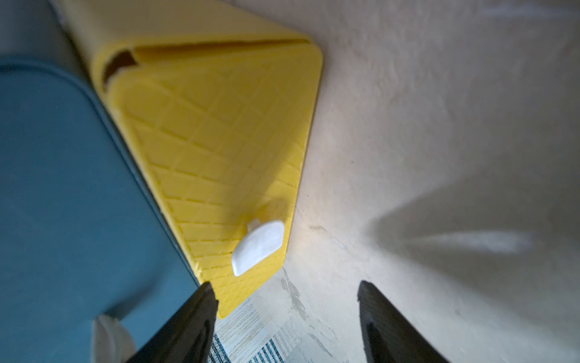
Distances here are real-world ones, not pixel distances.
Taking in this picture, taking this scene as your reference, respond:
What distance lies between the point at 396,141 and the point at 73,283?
4.74 inches

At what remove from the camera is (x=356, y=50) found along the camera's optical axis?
7.3 cm

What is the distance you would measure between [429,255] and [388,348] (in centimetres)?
3.7

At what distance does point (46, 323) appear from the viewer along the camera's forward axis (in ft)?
0.224

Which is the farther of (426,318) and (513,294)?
(426,318)

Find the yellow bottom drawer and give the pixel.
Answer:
(219, 141)

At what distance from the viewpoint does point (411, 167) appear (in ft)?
0.247

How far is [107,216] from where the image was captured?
0.206 feet

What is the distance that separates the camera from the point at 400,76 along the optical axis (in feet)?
0.217

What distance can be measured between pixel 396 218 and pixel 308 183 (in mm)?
54

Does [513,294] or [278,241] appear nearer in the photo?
[513,294]

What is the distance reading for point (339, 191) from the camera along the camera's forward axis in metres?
0.109

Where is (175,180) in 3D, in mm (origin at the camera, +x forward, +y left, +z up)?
(65, 35, 0)

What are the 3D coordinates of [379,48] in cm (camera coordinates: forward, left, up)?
(6.8, -3.1, 4.0)

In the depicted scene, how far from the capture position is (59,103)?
0.148 ft

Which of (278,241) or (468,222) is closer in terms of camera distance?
(468,222)

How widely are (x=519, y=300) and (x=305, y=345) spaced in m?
0.292

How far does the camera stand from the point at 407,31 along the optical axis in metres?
0.060
